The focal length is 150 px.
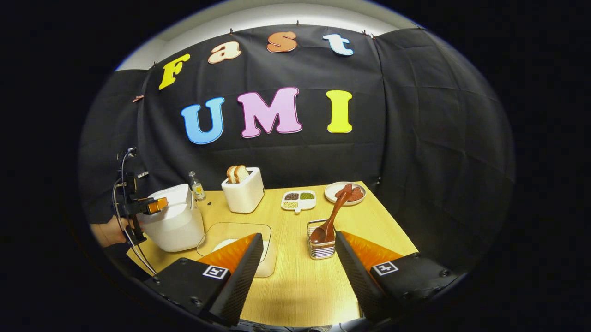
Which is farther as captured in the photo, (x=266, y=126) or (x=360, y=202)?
(x=266, y=126)

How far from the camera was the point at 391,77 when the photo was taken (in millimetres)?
631

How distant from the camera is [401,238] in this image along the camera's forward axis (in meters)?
0.345

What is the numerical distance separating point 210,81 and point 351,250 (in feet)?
3.494

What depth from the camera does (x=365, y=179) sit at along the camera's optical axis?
93.6 centimetres

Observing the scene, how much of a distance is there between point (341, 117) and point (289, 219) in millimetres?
680

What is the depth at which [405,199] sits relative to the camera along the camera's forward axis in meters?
0.734

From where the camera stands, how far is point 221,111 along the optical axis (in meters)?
0.733

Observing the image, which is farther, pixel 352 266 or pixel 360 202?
pixel 360 202

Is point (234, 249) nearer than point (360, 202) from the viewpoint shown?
Yes

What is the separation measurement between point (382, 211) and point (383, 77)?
38.17 inches

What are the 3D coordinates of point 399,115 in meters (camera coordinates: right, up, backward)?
(0.648, 0.390, -0.695)

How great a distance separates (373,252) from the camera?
8.5 centimetres

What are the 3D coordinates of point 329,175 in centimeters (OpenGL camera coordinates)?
(21.1, -4.5, -91.0)

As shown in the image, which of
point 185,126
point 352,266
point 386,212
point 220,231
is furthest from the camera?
point 185,126

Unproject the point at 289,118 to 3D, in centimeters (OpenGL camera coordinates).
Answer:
(-3.7, 32.3, -77.5)

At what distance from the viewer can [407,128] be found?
67.0 cm

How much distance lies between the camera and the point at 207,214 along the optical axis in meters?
0.596

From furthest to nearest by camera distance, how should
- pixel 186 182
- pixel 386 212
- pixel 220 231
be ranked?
pixel 186 182
pixel 386 212
pixel 220 231

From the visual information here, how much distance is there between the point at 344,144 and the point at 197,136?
91.4 cm

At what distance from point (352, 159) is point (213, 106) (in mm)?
941

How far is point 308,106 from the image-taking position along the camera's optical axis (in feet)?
2.479

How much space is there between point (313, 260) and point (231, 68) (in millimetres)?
1146
